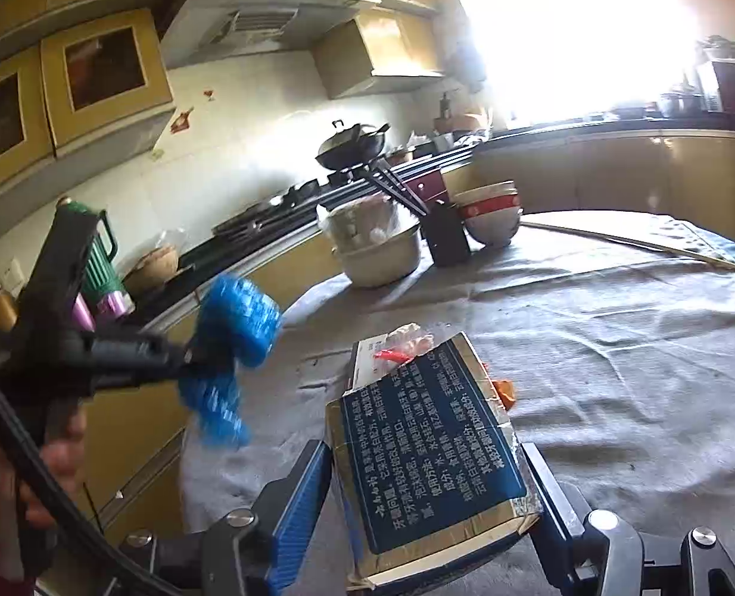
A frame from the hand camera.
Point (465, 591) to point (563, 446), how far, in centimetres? Approx. 12.4cm.
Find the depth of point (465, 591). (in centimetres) Approx. 15.0cm.
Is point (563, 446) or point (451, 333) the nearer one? Point (563, 446).
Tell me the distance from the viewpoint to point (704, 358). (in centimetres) Approx. 21.3cm.
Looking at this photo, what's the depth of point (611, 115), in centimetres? Approx. 121.5cm.
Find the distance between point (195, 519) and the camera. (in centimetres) Approx. 28.2cm.
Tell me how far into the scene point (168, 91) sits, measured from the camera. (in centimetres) Approx. 83.9cm.
